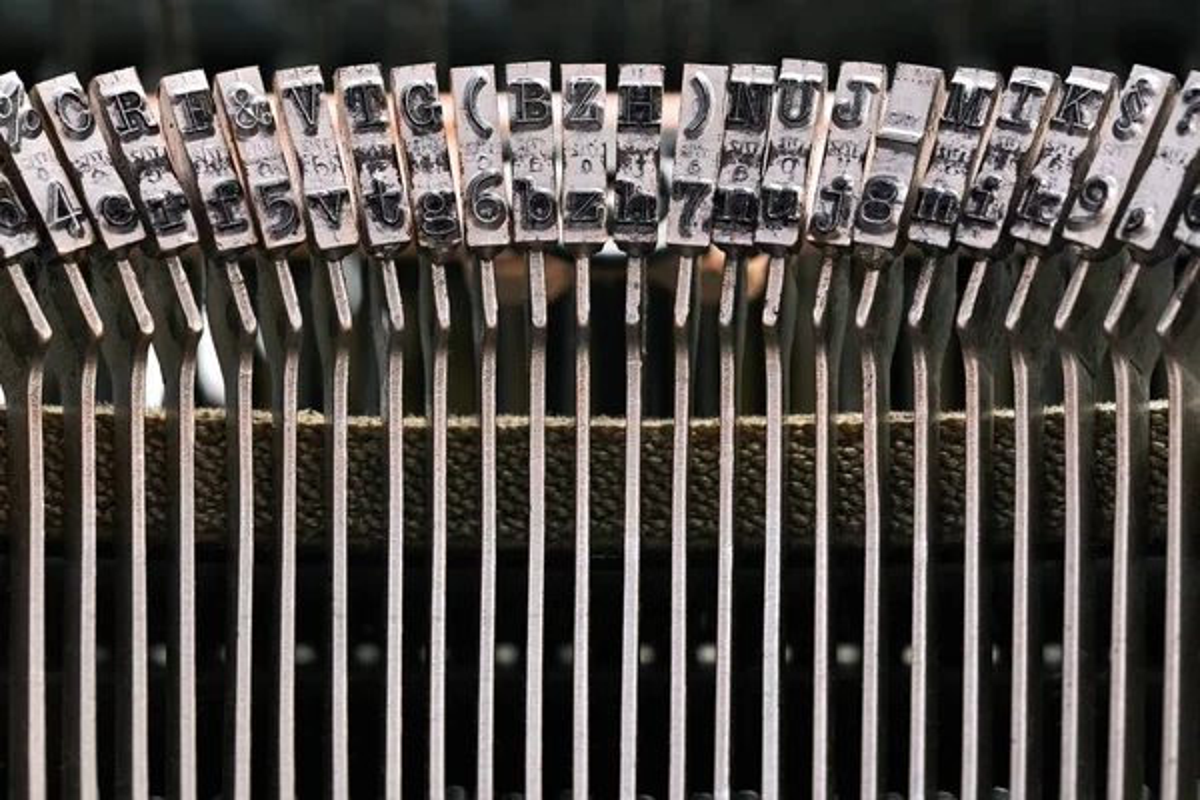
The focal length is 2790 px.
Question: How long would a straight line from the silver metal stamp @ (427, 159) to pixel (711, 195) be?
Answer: 1.8 centimeters

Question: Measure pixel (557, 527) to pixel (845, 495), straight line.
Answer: 1.9 centimeters

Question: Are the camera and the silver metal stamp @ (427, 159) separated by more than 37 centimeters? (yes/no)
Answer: no

